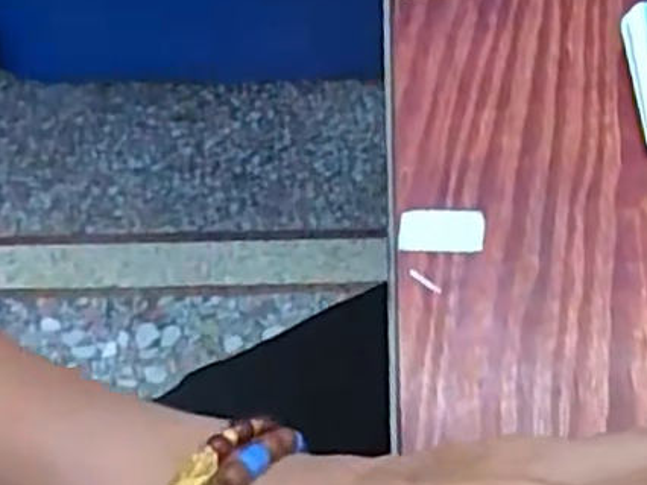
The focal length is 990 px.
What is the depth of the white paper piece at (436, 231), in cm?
37.9
